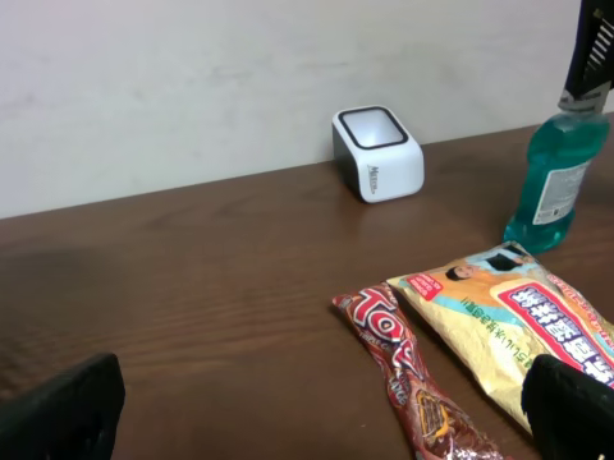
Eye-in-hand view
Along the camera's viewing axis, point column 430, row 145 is 0.677m out.
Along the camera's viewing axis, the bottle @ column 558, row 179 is 0.355m out.
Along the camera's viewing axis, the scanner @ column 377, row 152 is 0.499m out.
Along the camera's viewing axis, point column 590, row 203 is 0.479m out.
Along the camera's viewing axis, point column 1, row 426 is 0.063m out.
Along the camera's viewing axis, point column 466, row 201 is 0.510m out.
